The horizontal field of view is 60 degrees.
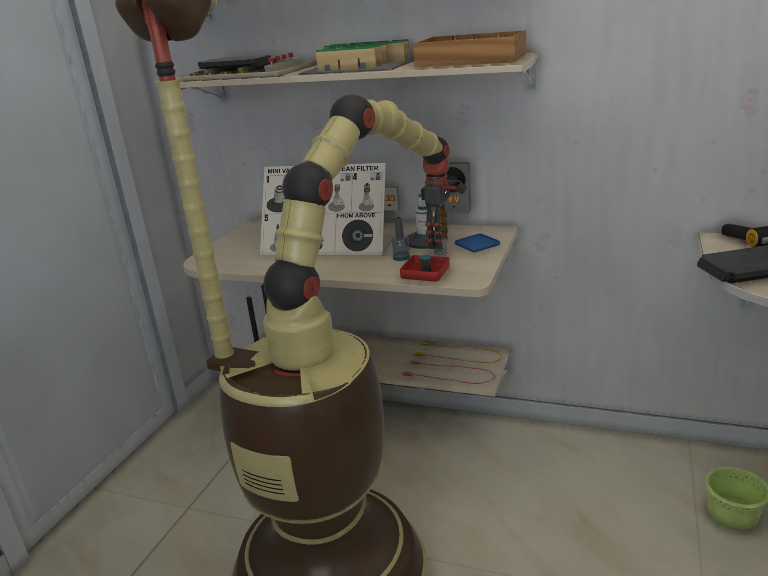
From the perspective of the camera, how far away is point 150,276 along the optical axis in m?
2.566

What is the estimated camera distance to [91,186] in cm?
228.5

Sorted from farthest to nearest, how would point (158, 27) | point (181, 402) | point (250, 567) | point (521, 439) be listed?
point (181, 402) > point (521, 439) > point (250, 567) > point (158, 27)

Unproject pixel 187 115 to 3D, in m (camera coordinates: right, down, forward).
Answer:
(-0.748, -0.656, 2.512)

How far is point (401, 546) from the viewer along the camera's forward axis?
1.750m

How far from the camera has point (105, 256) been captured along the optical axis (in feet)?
7.765

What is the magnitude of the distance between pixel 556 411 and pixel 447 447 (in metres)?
0.438

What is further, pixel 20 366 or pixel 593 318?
pixel 593 318

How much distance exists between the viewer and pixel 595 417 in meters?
2.445

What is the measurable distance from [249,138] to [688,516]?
1.961 metres

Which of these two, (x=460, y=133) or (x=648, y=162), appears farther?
(x=460, y=133)

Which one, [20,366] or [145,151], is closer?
[20,366]

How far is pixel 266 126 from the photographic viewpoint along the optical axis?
7.933 ft

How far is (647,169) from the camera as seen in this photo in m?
2.037

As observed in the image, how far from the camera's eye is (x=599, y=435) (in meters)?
2.421

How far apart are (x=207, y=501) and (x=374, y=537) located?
796 mm

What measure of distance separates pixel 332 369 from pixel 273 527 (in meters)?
0.569

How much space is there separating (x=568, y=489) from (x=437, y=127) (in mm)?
1277

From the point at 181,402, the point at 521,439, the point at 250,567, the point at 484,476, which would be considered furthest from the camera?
the point at 181,402

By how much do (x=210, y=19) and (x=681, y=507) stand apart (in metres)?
2.257

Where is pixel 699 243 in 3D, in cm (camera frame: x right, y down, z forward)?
(96.6, -13.6, 202.0)

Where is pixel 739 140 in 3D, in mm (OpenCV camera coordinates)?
(1034, -429, 1919)

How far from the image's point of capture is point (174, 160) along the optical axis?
4.632 ft
